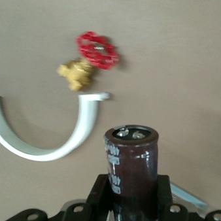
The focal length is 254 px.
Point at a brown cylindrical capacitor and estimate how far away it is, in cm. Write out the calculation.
Position in the image: (131, 181)
Edges: (110, 185), (157, 185)
Apparent size = 157 - 110 = 47 px
True size ≈ 2.6 cm
Distance = focal length × true size / apparent size = 254 × 2.6 / 47 = 14.1 cm
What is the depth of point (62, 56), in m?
0.336
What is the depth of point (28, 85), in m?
0.355
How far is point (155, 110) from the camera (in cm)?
32.0
